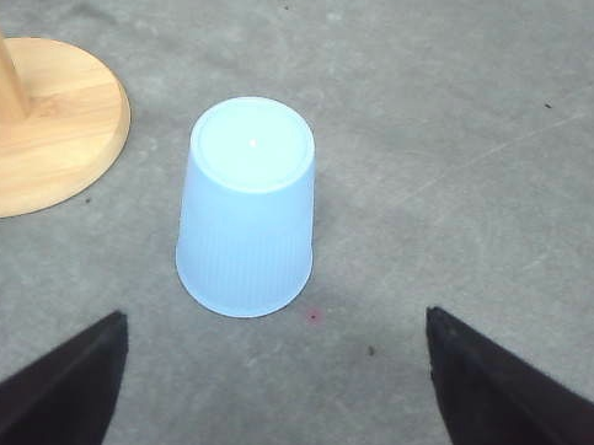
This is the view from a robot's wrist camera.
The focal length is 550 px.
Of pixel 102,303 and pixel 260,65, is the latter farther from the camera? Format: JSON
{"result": true}
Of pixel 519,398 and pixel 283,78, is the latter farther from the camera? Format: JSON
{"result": true}
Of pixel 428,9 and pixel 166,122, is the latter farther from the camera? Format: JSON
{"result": false}
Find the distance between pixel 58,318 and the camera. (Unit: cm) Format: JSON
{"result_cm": 30.8}
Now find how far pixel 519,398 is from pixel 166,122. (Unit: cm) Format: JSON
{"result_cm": 34.0}
